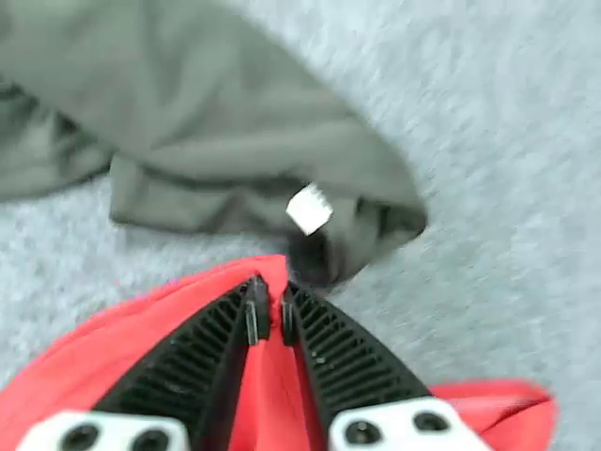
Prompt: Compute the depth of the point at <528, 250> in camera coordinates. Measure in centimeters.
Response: 22.7 centimeters.

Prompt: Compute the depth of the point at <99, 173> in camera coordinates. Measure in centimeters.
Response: 19.2 centimeters.

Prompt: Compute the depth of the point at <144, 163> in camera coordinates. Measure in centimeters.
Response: 16.9 centimeters.

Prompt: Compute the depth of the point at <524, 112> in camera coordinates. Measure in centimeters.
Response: 21.8 centimeters.

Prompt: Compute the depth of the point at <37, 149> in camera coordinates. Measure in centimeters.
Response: 18.3 centimeters.

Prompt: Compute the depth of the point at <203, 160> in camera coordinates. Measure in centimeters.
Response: 17.0 centimeters.

